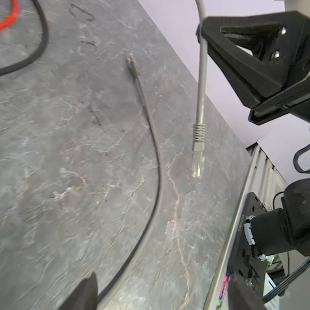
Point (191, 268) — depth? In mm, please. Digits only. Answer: 270
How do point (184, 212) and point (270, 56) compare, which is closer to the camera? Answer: point (270, 56)
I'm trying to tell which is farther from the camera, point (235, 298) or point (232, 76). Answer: point (232, 76)
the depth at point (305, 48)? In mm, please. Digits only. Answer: 175
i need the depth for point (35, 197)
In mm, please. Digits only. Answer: 197
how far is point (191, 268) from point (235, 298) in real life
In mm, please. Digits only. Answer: 204
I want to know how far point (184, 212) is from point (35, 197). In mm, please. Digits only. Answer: 189
